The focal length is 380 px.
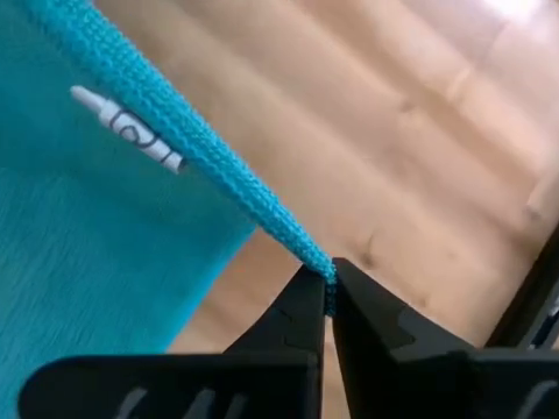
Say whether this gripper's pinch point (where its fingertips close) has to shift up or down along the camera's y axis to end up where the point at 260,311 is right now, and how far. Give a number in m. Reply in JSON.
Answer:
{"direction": "down", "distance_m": 0.034}

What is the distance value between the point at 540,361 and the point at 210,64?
19.2cm

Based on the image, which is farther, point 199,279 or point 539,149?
point 539,149

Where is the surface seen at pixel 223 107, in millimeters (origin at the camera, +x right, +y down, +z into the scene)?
(-29, -52, 195)

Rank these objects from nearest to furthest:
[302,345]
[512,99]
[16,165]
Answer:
1. [302,345]
2. [16,165]
3. [512,99]

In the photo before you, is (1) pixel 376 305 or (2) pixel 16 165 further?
(2) pixel 16 165

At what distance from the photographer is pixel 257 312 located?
0.644 feet

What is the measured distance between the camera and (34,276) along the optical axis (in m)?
0.175

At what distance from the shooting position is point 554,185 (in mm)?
231

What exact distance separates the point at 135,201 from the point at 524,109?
0.234 meters

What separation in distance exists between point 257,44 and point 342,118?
0.059 m

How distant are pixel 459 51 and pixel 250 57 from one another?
0.410 feet

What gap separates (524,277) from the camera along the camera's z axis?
0.225 m

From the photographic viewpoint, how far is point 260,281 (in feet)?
0.644

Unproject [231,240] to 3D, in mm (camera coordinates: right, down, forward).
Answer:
(-24, 16, 193)

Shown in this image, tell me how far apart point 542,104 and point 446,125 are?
0.071 metres

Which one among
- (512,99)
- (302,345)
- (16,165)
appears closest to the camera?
(302,345)

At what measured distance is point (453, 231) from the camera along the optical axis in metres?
0.217

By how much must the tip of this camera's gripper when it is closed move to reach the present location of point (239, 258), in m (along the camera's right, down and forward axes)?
(-0.036, 0.006, 0.086)

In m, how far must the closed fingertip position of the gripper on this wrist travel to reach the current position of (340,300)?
0.024

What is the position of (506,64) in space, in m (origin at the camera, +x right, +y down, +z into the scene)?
(0.140, -0.089, 0.226)

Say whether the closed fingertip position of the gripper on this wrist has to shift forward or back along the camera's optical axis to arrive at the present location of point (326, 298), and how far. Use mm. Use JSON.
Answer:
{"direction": "back", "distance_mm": 24}

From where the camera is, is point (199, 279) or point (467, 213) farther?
point (467, 213)

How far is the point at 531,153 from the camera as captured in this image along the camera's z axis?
0.228 metres

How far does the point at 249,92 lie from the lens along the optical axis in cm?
19.7

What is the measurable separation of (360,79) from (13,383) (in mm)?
226

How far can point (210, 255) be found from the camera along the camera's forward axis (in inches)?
7.54
